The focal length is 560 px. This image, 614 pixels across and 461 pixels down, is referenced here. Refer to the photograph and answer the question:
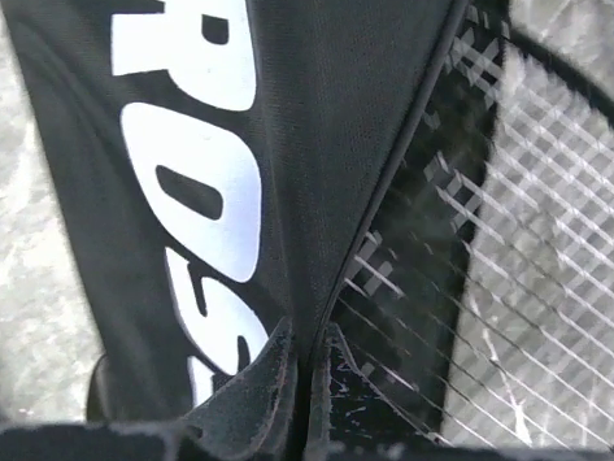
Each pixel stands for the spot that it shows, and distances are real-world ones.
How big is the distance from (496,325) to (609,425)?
0.11 m

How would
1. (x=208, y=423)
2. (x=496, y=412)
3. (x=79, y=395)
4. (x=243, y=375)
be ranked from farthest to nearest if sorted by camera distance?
(x=496, y=412)
(x=79, y=395)
(x=243, y=375)
(x=208, y=423)

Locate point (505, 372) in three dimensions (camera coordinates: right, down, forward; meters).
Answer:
(0.121, 0.086, 0.330)

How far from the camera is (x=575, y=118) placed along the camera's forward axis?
0.30 meters

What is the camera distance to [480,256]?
31.4 centimetres

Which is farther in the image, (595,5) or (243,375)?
(595,5)

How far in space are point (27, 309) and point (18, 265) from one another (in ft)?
0.08

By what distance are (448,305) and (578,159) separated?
109 mm

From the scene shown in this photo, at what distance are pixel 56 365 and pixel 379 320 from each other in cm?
18.1

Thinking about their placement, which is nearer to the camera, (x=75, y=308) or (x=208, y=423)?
(x=208, y=423)

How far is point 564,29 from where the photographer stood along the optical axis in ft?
0.96

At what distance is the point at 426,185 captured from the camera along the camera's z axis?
304 mm

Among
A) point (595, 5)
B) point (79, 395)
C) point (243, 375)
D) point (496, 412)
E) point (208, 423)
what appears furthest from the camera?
point (496, 412)

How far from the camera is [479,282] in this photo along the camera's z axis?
317 millimetres

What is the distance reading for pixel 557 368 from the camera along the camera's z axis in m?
0.33

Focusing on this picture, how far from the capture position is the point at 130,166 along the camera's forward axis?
0.28 meters

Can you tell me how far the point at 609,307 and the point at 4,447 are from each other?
0.36 meters

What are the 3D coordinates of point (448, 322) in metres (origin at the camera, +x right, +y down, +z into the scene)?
(0.083, 0.054, 0.321)

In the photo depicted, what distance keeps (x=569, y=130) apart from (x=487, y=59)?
0.202 ft

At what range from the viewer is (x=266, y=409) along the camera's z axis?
85 millimetres

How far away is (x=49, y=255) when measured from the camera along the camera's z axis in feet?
0.98

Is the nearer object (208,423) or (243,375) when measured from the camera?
(208,423)

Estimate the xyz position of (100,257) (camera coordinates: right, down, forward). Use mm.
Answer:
(-107, 15, 299)
